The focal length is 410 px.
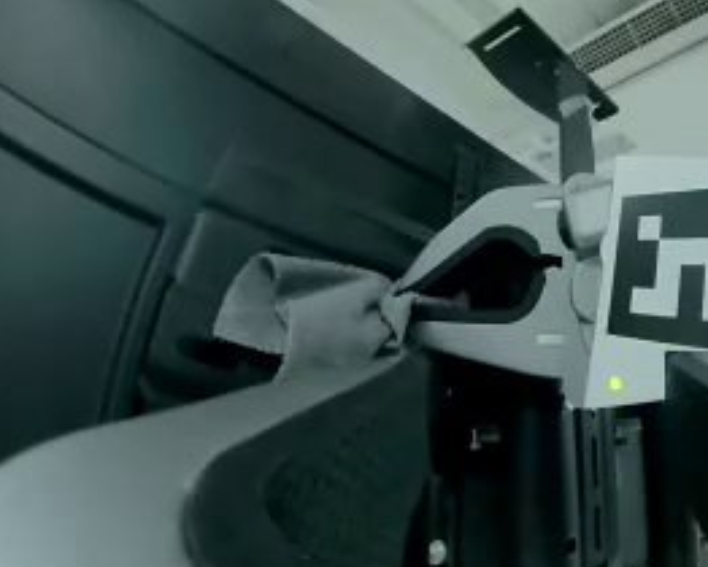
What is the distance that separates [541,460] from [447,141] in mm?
357

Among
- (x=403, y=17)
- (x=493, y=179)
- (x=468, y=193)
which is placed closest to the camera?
(x=468, y=193)

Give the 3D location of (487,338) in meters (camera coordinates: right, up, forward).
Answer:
(0.061, -0.028, 0.195)

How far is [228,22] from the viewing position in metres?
0.340

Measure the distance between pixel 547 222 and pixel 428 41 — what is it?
193.0cm

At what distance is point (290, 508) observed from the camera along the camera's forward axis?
2.65 inches

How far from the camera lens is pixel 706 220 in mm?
90

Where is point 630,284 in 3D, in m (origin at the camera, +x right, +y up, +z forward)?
(0.087, -0.005, 0.115)

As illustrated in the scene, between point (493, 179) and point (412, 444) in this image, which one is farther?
point (493, 179)

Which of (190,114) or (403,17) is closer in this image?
(190,114)

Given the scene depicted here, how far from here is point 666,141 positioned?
153.4 centimetres

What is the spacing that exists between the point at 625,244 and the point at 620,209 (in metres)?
0.014

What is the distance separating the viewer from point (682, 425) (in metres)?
0.073

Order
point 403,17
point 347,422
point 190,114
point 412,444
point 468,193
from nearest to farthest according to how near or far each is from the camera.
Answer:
1. point 347,422
2. point 412,444
3. point 190,114
4. point 468,193
5. point 403,17

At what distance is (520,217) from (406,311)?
0.079 m

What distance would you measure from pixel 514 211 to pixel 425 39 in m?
1.905

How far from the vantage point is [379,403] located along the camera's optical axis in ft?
0.289

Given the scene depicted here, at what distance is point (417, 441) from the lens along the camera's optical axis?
0.103m

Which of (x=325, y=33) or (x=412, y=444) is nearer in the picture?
(x=412, y=444)

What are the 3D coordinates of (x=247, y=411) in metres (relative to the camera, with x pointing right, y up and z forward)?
(-0.017, -0.020, 0.070)

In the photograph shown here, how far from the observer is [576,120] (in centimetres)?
42.0

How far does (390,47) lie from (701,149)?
7.023 ft

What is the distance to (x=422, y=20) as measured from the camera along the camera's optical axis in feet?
5.331
